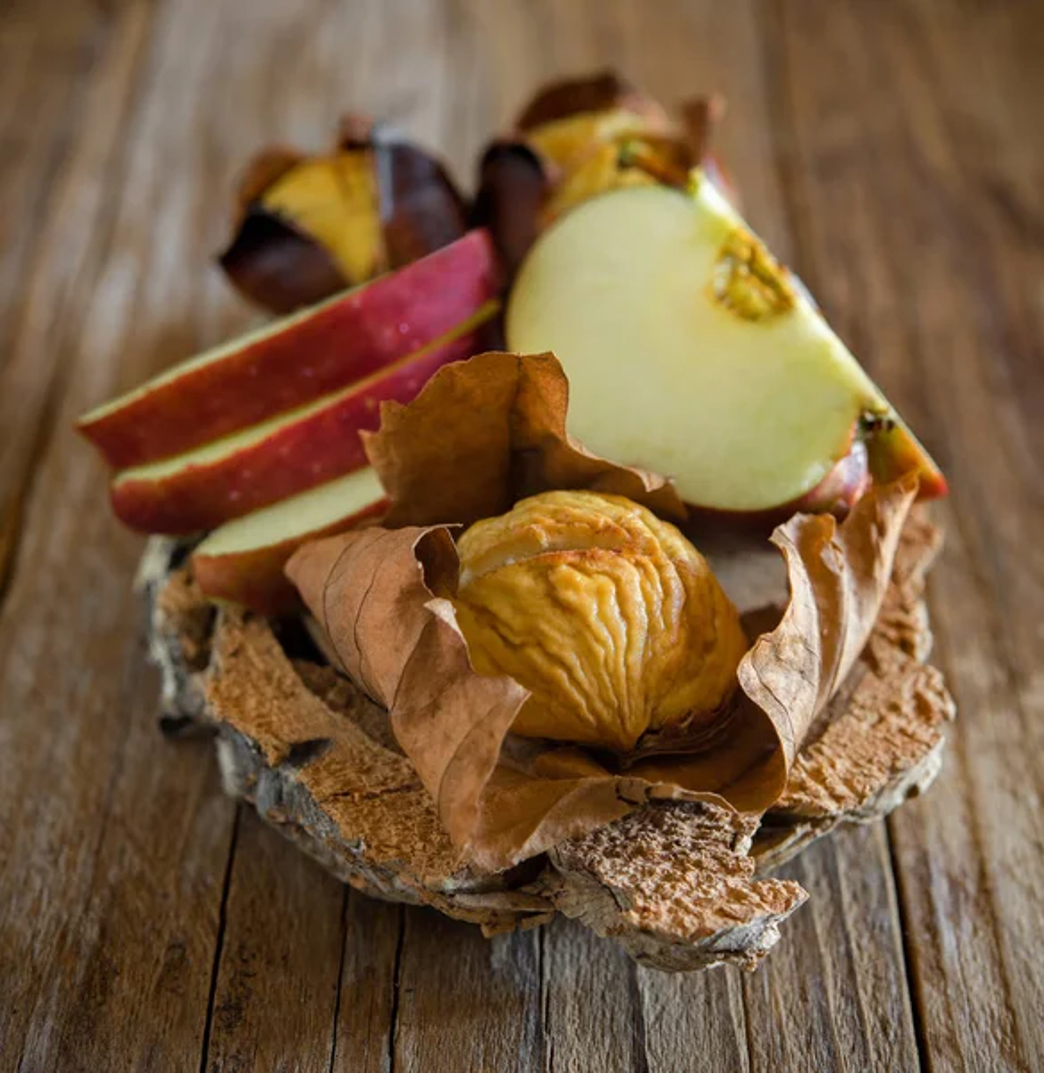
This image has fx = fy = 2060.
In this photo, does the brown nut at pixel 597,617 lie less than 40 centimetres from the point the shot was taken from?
Yes.
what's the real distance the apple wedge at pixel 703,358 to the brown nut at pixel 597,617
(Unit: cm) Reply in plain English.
The estimated distance from the brown nut at pixel 597,617 to the apple wedge at pixel 703,358 is 4.7 centimetres.
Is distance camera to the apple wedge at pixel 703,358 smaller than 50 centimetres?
Yes.
